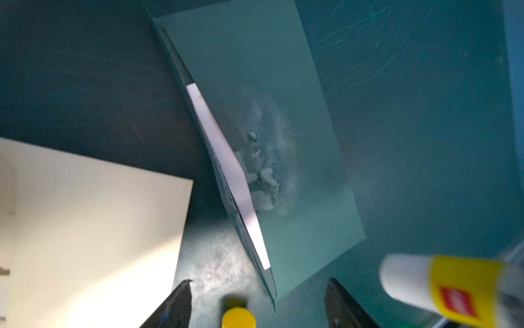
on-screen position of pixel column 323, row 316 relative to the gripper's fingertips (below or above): below
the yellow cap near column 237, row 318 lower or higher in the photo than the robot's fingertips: lower
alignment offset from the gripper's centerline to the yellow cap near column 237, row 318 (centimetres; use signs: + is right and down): (-1.8, 7.7)
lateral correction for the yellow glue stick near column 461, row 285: right
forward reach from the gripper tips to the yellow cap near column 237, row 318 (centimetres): 2.2
